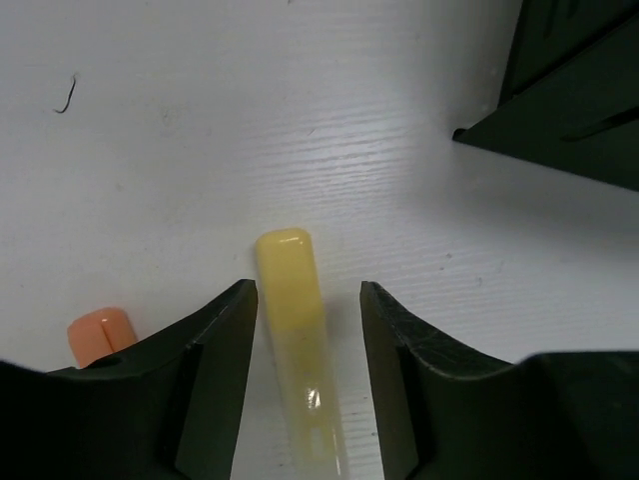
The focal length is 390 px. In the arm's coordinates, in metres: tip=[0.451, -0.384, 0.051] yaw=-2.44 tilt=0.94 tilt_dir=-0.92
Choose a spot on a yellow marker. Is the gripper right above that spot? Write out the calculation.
Yellow marker: pixel (296, 340)
Going straight down, the gripper lands at: (305, 285)
Error right in the picture ≈ -0.004 m
Error up in the picture ≈ -0.025 m
Picture right, in the arm's axes = (cos(yaw), sin(yaw)) = (cos(-2.44), sin(-2.44)) = (-0.764, -0.645)
Picture up, in the arm's axes = (-sin(yaw), cos(yaw)) = (0.645, -0.764)
Move = error right × picture right + error up × picture up = -0.004 × (-0.764, -0.645) + (-0.025) × (0.645, -0.764) = (-0.013, 0.022) m
Target = tip + move = (0.451, -0.384) + (-0.013, 0.022) = (0.438, -0.362) m
Distance to move = √((-0.013)² + 0.022²) = 0.026 m
Lined up (within 0.02 m)? 0.026 ≥ 0.02, so no
